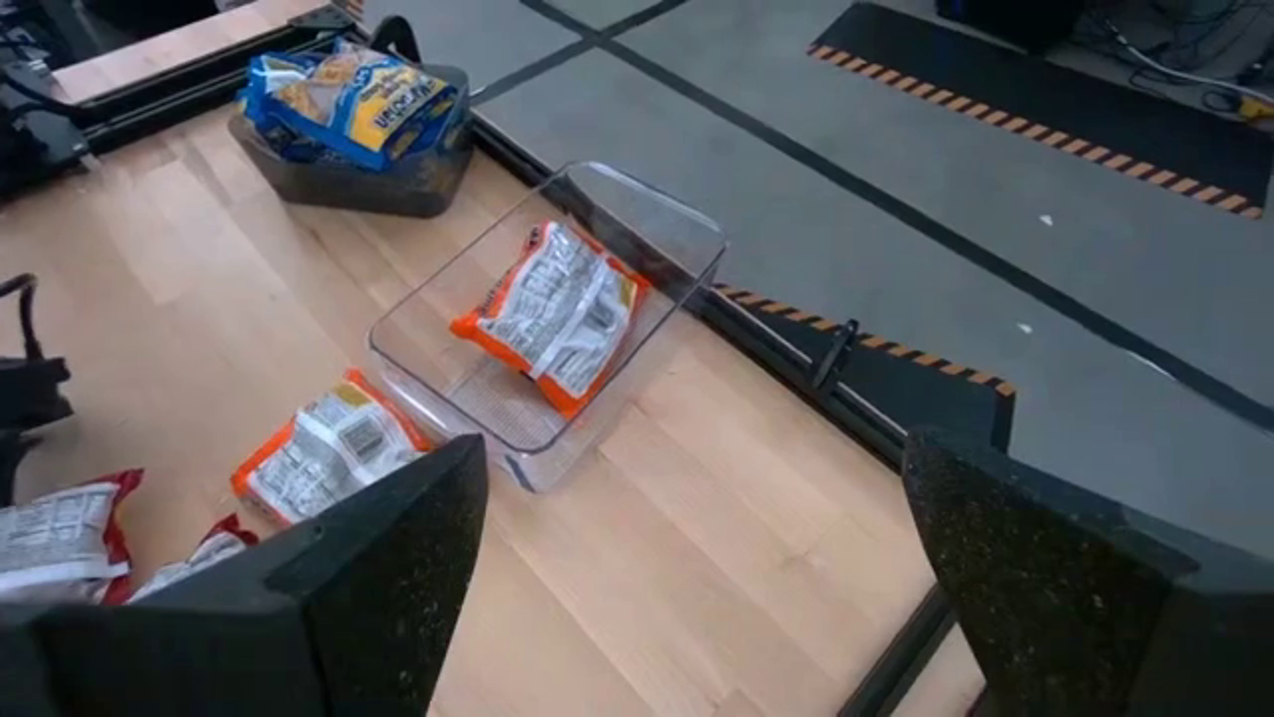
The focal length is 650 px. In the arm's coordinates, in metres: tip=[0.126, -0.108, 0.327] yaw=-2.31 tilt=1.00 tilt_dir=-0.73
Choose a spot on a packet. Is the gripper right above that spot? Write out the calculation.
Packet: at (550, 319)
Where the gripper would land: below the image
Gap right in the image: about -0.079 m
Gap up in the image: about 0.266 m
Image right, in the arm's axes = (cos(yaw), sin(yaw)) = (cos(-2.31), sin(-2.31)) = (-0.674, -0.739)
Image up, in the arm's axes = (-sin(yaw), cos(yaw)) = (0.739, -0.674)
Move = gap right * image right + gap up * image up = -0.079 * (-0.674, -0.739) + 0.266 * (0.739, -0.674) = (0.250, -0.121) m
New position = tip + move = (0.126, -0.108) + (0.250, -0.121) = (0.376, -0.229) m
Distance to move = sqrt(0.250^2 + (-0.121)^2) = 0.278 m
Lined up (within 0.02 m)? 0.278 >= 0.02, so no
